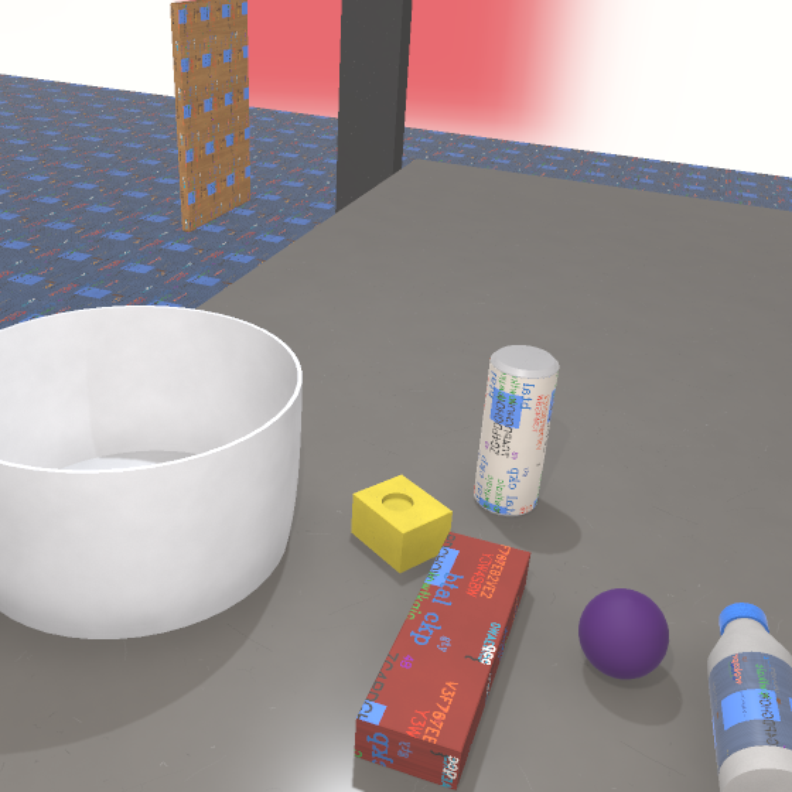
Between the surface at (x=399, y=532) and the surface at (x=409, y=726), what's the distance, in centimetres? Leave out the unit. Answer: 17.2
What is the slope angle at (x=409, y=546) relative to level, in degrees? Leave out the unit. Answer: 90
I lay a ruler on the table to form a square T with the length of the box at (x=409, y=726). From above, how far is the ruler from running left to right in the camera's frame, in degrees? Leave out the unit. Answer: 17
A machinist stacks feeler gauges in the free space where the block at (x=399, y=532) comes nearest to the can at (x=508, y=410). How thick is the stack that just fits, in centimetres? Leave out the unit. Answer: 5.8
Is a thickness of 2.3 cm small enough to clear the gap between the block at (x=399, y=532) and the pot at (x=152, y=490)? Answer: yes
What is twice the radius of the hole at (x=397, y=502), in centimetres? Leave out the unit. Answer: 2.4
